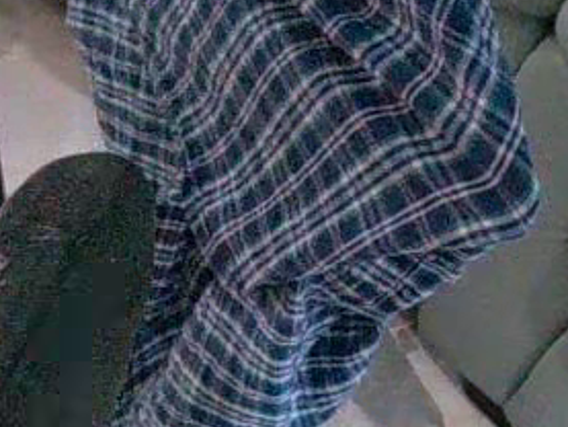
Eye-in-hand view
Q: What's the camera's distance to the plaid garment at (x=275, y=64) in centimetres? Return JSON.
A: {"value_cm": 32.8}
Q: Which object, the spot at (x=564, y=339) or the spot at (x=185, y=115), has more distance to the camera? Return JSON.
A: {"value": "spot at (x=564, y=339)"}
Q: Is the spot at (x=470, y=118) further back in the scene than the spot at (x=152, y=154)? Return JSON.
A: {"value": false}
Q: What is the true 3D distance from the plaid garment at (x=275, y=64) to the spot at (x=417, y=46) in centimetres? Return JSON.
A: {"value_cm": 6.2}
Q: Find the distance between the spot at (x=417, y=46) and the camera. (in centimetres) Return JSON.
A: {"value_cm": 29.3}
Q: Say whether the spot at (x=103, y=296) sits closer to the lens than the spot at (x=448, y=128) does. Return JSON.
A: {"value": true}
